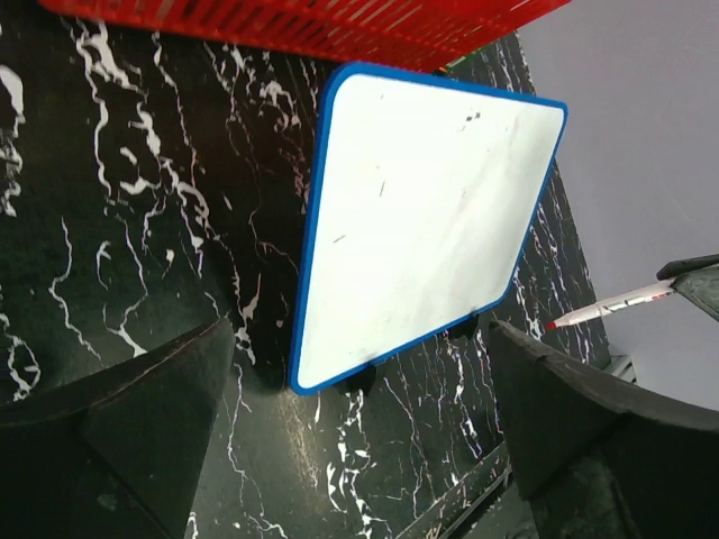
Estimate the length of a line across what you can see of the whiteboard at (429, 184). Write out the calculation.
Physical size ~ 20.9 cm
Opposite edges: (400, 350), (449, 80)
Size in pixels = sqrt((449 - 400)**2 + (350 - 80)**2) = 274 px
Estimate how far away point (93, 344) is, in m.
0.24
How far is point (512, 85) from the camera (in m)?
0.71
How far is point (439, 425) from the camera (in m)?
0.42
